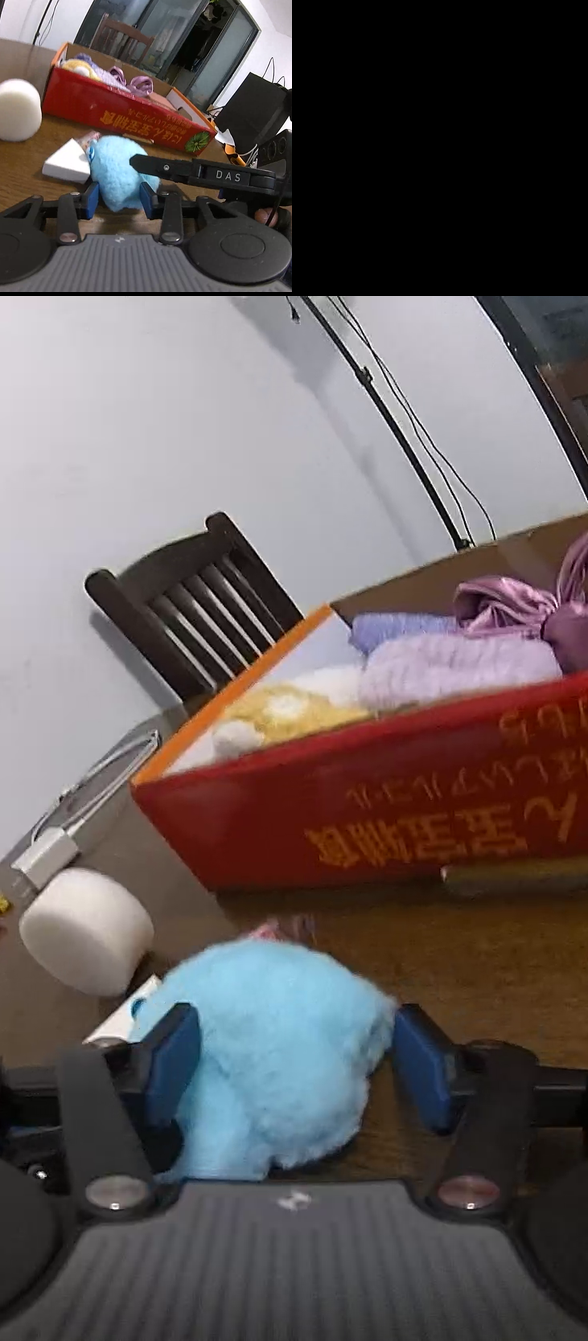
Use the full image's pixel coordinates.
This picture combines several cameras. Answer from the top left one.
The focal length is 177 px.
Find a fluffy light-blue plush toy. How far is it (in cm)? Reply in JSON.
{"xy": [119, 172], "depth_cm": 15.4}
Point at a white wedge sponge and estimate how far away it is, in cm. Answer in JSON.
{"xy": [67, 162], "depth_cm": 15.2}
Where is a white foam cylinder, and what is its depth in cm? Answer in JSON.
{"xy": [13, 109], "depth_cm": 13.8}
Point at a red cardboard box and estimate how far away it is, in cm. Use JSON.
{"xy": [121, 113], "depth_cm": 24.5}
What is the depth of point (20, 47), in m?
0.393
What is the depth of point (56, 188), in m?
0.150
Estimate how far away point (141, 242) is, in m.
0.055
